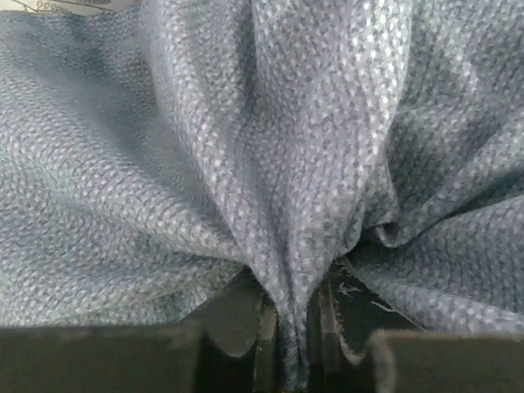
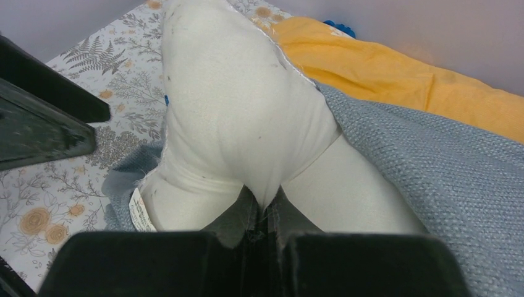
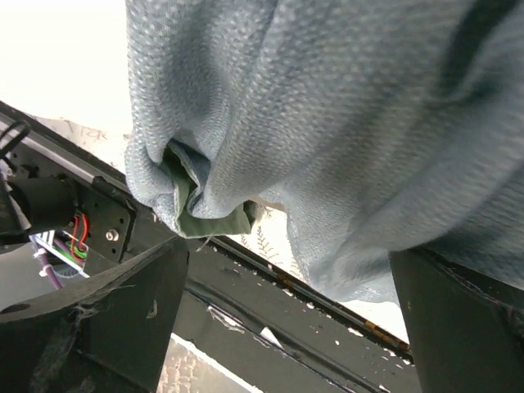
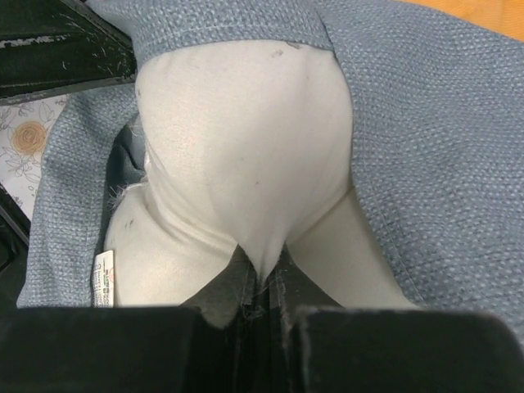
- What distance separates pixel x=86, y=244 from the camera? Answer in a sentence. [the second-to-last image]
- The camera is separated from pixel x=86, y=244 by 44.6 centimetres.
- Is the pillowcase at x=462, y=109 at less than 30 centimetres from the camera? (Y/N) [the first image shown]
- Y.
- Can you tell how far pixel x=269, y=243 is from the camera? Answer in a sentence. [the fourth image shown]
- The image puts pixel x=269, y=243 at a depth of 12.7 centimetres.
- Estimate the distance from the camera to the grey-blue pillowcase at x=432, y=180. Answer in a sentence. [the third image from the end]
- Along the camera's viewing axis, the grey-blue pillowcase at x=432, y=180 is 15.1 centimetres out.
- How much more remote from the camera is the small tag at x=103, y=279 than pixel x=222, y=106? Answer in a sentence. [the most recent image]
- Behind pixel x=222, y=106, at a greater camera distance, sits the small tag at x=103, y=279, by 4.4 centimetres.
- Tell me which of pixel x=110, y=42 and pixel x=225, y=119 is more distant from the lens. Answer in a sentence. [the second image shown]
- Comparing pixel x=110, y=42 with pixel x=225, y=119, the object at greater depth is pixel x=110, y=42.
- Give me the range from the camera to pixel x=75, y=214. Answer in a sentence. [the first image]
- Seen from the camera, pixel x=75, y=214 lies at a depth of 13.3 centimetres.
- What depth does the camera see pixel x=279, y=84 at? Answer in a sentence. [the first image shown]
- The estimated depth of pixel x=279, y=84 from the camera is 11.6 centimetres.
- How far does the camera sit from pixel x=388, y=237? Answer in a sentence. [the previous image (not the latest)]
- Pixel x=388, y=237 lies at roughly 11.8 centimetres from the camera.
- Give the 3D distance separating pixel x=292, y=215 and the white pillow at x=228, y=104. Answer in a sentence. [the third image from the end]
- A string stretched from pixel x=292, y=215 to the white pillow at x=228, y=104 would measure 6.9 centimetres.
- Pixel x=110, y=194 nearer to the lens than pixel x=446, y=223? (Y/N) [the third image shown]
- N.
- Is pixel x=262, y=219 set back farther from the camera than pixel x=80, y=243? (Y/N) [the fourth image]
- N.
